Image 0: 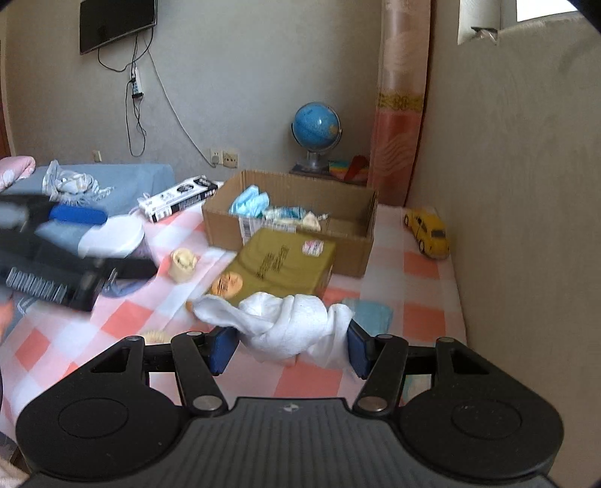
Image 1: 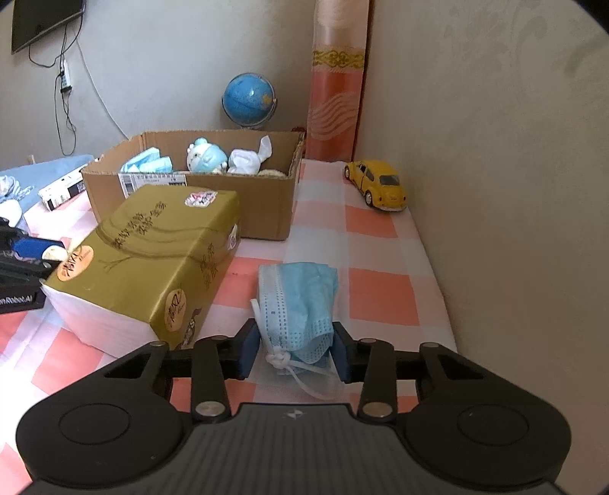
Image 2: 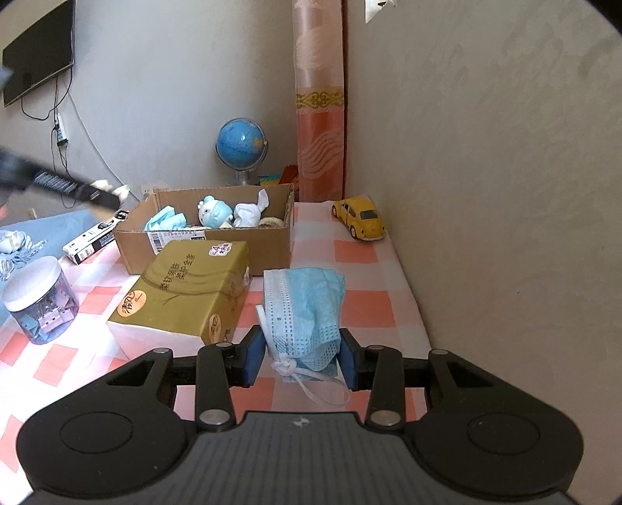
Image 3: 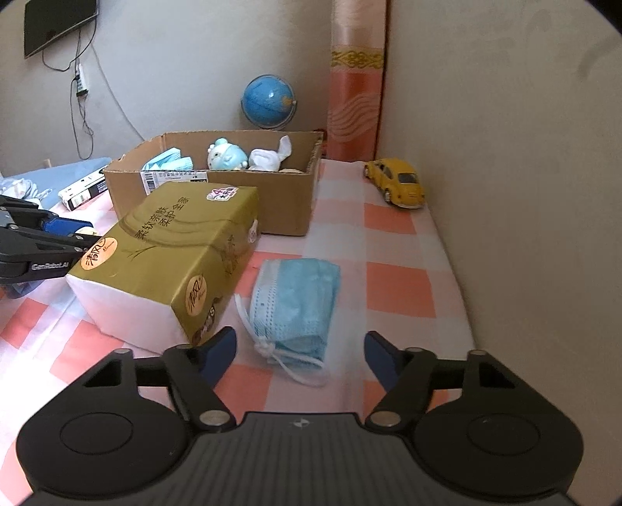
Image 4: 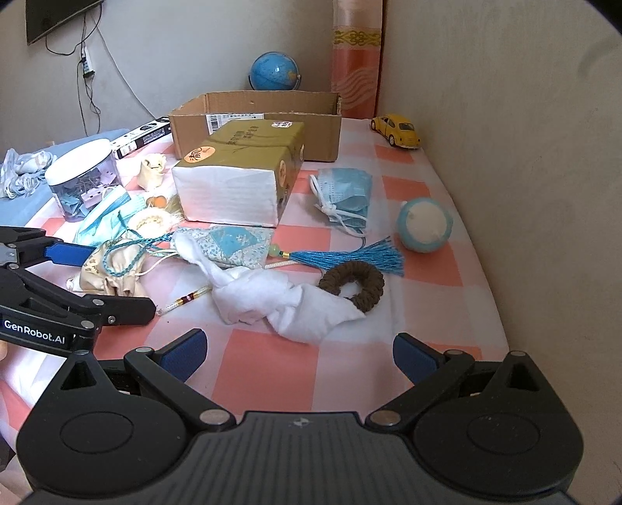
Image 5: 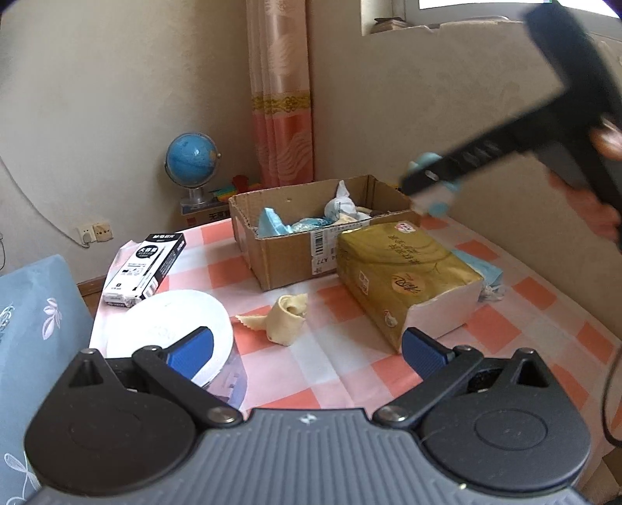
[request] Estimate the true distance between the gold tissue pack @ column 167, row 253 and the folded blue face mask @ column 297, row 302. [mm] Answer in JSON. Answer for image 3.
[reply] {"result_mm": 83}
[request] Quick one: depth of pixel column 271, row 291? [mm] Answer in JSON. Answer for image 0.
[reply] {"result_mm": 253}
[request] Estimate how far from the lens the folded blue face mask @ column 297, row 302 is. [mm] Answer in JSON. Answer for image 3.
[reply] {"result_mm": 169}
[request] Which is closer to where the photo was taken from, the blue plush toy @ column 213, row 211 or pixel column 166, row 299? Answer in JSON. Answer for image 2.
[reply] {"result": "pixel column 166, row 299"}
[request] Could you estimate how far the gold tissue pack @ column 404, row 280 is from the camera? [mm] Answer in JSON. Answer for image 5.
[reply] {"result_mm": 237}
